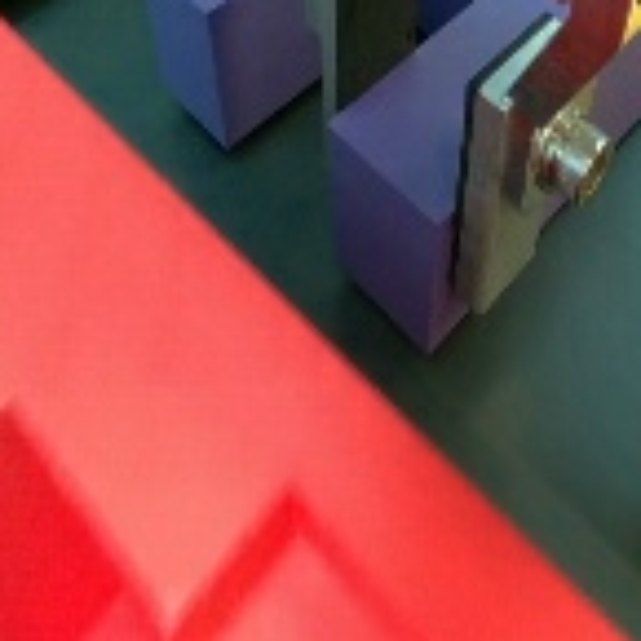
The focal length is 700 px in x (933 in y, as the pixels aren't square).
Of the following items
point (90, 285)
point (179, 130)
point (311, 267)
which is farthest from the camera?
point (179, 130)

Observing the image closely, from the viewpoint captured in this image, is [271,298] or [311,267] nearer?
[271,298]

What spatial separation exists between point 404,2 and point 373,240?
40 mm

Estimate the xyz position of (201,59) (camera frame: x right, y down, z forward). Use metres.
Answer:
(-0.031, -0.052, 0.189)

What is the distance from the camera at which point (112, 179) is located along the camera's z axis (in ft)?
0.340

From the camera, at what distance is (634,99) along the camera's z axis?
174 mm

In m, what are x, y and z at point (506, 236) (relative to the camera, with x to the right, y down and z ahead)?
(0.037, -0.013, 0.135)

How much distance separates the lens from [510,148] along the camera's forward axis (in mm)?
119

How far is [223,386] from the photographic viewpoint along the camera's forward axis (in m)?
0.085

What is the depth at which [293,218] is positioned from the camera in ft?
0.572

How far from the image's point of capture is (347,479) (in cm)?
7.7

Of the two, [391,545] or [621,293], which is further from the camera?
[621,293]

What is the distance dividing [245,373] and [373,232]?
2.98 inches

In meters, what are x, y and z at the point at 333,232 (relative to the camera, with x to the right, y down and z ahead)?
(0.004, -0.016, 0.172)

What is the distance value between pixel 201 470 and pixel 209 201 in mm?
107

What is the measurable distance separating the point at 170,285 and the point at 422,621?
47mm

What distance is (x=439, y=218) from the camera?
135 mm

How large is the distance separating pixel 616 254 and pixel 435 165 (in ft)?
0.171

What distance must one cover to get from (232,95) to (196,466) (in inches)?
4.94

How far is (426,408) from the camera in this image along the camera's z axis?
145mm

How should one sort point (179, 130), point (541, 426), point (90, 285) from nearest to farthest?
point (90, 285)
point (541, 426)
point (179, 130)

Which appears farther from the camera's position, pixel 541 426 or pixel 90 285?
pixel 541 426

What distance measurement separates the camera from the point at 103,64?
8.31 inches
